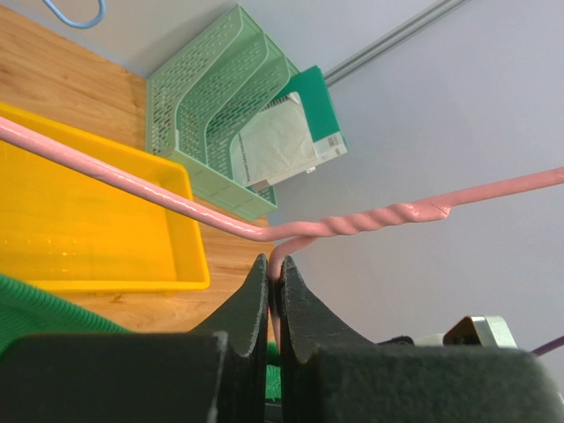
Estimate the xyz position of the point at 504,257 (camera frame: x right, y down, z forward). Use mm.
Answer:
(462, 95, 790)

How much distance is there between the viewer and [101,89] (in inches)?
28.66

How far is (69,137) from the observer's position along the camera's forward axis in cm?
55.6

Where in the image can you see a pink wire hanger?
(117,176)

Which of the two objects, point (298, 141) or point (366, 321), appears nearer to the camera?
point (298, 141)

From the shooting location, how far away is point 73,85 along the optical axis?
0.675 meters

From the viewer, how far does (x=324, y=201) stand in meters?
1.017

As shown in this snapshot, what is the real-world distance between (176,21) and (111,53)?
152mm

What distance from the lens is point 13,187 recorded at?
508 mm

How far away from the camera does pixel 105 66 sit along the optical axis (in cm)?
76.3

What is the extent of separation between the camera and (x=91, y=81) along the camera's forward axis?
71.6 cm

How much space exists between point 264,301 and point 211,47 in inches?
30.04

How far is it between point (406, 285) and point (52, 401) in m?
0.913

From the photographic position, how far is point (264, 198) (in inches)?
35.76

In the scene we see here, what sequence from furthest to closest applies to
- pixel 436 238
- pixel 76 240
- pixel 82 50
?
pixel 436 238 > pixel 82 50 > pixel 76 240

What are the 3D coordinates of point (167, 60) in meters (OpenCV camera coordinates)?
(-0.253, -0.332, 0.834)

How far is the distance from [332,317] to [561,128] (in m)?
0.907

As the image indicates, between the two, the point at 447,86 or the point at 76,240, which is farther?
the point at 447,86
